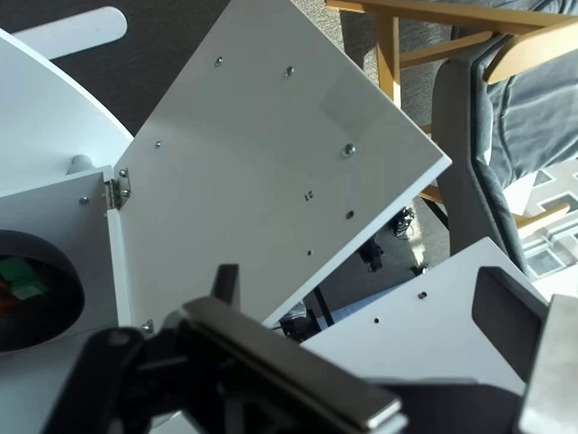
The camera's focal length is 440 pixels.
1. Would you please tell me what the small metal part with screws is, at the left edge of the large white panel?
It is a hinge.
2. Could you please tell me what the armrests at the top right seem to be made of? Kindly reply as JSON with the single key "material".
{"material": "wood"}
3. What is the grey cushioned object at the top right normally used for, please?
Sitting on
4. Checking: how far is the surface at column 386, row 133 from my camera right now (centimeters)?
22.6 cm
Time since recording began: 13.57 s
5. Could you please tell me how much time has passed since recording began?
13.57 seconds have passed since recording began.
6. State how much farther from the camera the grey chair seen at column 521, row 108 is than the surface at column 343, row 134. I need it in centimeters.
109.3 cm
